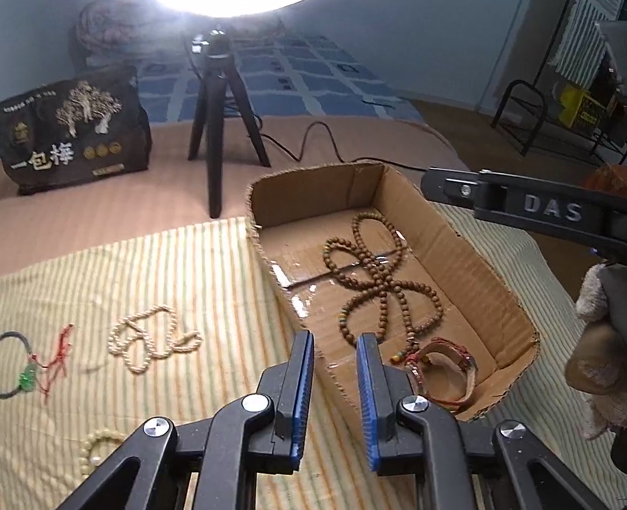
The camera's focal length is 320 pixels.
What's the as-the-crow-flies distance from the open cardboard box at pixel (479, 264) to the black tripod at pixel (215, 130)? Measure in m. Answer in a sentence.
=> The segment joining the open cardboard box at pixel (479, 264) and the black tripod at pixel (215, 130) has a length of 0.301 metres.
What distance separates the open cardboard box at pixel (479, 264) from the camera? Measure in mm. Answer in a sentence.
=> Along the camera's viewing axis, the open cardboard box at pixel (479, 264) is 273 millimetres out.
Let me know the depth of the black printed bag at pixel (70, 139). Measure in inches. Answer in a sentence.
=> Looking through the camera, the black printed bag at pixel (70, 139) is about 12.5 inches away.
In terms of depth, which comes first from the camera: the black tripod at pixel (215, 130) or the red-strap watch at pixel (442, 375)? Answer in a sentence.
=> Between the red-strap watch at pixel (442, 375) and the black tripod at pixel (215, 130), the nearer to the camera turns out to be the red-strap watch.
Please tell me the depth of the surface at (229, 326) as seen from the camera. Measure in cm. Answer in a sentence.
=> From the viewpoint of this photo, the surface at (229, 326) is 26.3 centimetres away.
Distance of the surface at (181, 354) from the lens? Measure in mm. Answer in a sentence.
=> Looking through the camera, the surface at (181, 354) is about 239 millimetres away.
